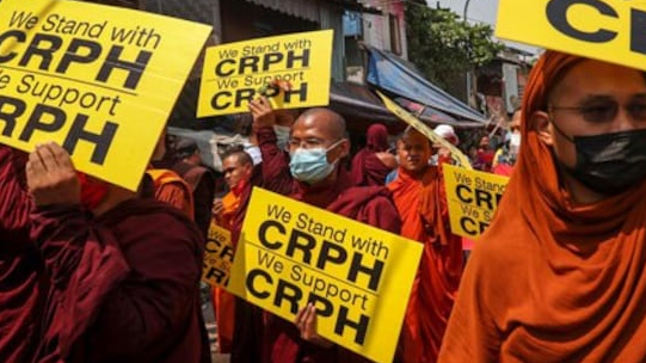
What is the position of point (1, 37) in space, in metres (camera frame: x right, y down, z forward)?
(-0.93, -0.42, 2.43)

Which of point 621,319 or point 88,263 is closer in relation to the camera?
point 621,319

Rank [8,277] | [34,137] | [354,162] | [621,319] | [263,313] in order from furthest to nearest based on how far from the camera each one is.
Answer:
[354,162], [263,313], [8,277], [34,137], [621,319]

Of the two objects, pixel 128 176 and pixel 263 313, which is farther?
pixel 263 313

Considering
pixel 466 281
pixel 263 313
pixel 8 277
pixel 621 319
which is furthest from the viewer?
pixel 263 313

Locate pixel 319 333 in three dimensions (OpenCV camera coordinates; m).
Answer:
(-0.01, 0.58, 3.09)

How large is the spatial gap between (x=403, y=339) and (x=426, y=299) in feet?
5.35

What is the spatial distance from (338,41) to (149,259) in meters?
15.7

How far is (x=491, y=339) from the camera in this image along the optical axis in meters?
1.71

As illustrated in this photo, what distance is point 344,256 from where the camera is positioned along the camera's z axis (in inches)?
124

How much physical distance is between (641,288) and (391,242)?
5.31ft

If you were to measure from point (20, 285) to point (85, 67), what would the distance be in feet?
2.66

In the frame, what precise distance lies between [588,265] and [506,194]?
0.31 metres

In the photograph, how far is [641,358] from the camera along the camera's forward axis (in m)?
1.47

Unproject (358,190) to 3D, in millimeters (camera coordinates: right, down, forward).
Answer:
(154, 38, 3488)

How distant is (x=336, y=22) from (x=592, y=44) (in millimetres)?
14943

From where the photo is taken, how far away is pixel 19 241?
2.59 meters

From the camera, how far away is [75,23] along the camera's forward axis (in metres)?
2.37

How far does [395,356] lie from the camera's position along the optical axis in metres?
3.27

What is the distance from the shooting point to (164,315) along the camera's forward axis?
2.05 metres

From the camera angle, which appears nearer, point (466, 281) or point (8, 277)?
point (466, 281)

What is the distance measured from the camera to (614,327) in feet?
4.93

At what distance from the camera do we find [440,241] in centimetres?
521
